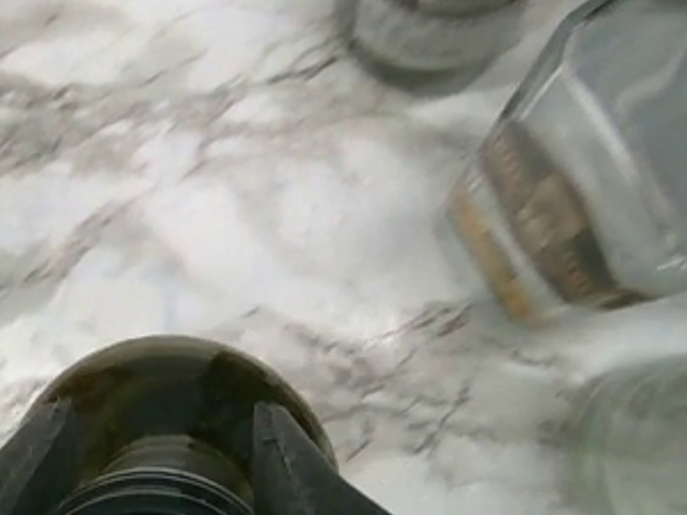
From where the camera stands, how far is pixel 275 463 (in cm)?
11.7

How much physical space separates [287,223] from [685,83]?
22.2cm

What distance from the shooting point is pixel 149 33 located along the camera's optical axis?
0.394m

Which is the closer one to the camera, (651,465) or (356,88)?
(651,465)

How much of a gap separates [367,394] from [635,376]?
0.107 m

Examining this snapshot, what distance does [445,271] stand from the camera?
384mm

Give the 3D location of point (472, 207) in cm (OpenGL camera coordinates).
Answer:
(4.2, 1.7, -31.4)

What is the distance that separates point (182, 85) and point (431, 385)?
0.547ft

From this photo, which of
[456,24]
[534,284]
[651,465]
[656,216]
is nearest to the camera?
[656,216]

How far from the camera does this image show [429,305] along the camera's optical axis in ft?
1.251

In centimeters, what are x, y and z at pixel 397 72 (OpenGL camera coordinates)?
(2.0, 7.3, -36.9)

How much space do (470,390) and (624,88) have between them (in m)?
0.207

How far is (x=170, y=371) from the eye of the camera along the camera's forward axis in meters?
0.171

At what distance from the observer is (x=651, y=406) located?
1.159 feet

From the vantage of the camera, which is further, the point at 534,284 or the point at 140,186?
the point at 140,186

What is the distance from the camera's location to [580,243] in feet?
0.771

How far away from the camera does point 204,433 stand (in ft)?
0.508

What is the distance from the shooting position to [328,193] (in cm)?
38.7

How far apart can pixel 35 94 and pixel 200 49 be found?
76mm

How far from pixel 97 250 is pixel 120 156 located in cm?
4.2

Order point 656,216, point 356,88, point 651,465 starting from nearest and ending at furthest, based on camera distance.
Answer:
point 656,216 < point 651,465 < point 356,88

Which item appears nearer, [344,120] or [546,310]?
[546,310]

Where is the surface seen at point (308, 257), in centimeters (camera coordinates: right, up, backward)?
(-1.6, 0.0, -38.2)
